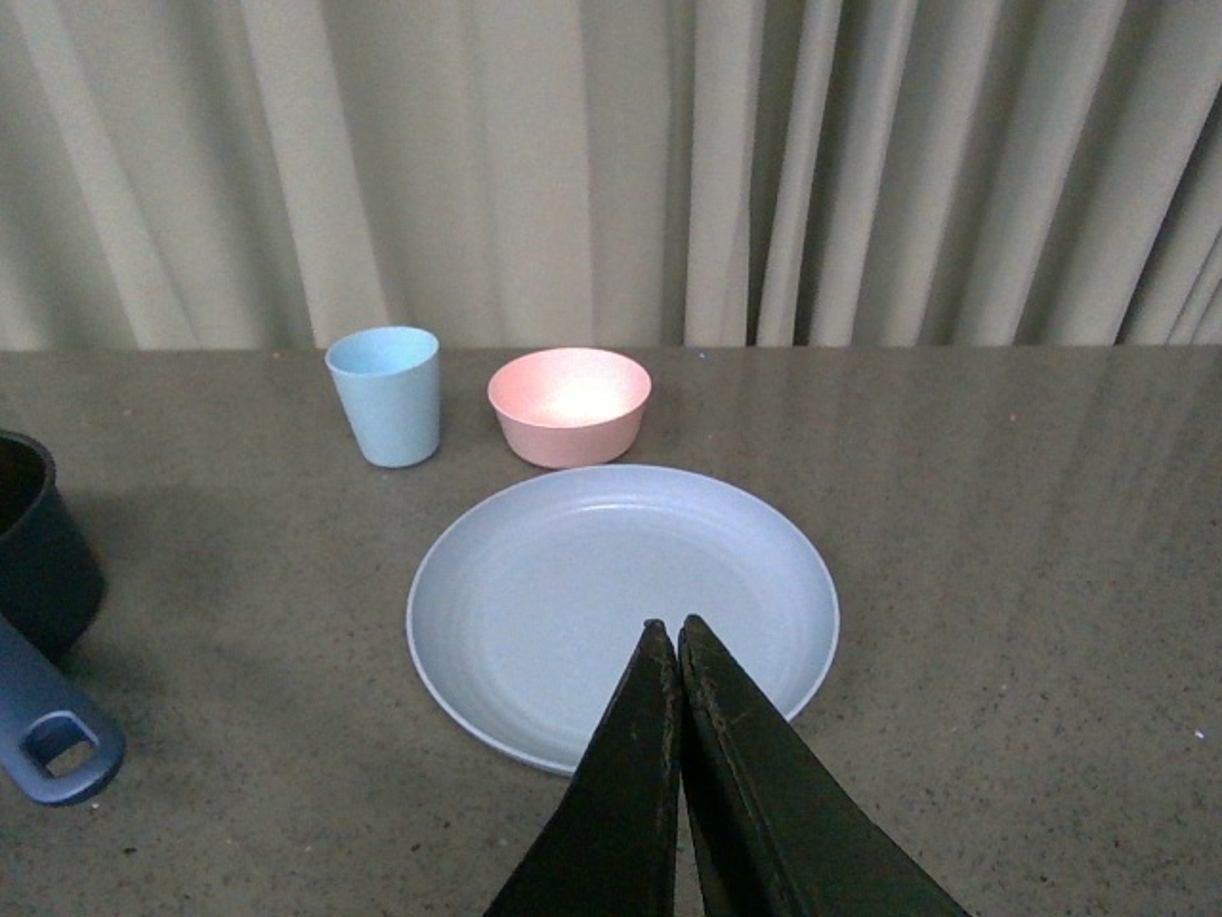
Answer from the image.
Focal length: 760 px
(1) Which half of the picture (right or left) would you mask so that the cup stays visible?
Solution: Right
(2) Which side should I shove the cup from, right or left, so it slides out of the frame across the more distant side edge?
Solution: Left
